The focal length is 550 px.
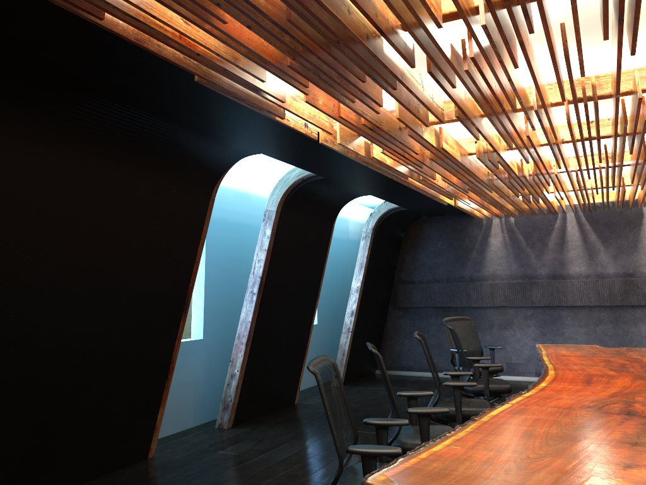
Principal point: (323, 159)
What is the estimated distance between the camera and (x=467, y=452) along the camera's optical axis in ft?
9.22

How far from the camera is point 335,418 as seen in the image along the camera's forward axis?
3322 mm

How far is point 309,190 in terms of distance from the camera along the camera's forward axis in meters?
7.42

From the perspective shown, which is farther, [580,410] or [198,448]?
[198,448]

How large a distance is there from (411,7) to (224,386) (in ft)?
19.3

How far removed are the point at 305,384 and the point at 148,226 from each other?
5602mm

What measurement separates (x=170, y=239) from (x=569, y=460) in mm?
3969

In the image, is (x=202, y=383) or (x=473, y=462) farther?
(x=202, y=383)

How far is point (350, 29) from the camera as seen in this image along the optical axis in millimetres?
2810

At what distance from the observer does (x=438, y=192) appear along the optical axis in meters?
7.53

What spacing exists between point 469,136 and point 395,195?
5.53ft

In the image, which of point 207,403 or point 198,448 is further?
point 207,403

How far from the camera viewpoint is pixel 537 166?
6.06 m

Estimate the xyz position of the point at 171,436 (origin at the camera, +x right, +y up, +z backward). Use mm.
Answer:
(-1784, -3270, -6532)

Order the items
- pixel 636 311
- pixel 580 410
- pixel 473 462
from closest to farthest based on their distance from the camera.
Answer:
pixel 473 462 < pixel 580 410 < pixel 636 311

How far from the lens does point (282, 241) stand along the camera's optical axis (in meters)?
7.34

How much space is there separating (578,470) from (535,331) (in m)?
8.13

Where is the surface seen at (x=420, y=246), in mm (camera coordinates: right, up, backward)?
(1981, -1770, -11245)

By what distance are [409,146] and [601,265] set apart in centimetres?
644

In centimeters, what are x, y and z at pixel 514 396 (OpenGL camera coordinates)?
(146, -181, -422)

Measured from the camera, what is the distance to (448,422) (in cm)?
528

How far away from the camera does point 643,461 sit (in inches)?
102

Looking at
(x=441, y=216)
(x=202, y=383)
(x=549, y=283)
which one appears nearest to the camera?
(x=202, y=383)
